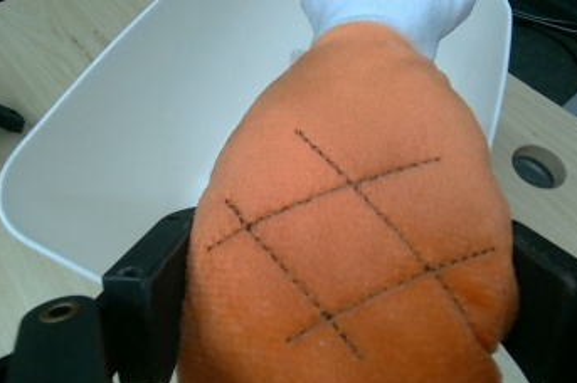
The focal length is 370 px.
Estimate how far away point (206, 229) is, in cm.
7.3
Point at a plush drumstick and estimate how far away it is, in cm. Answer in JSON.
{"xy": [350, 306], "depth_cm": 6.4}
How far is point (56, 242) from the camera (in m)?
0.15
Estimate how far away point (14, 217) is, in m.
0.14
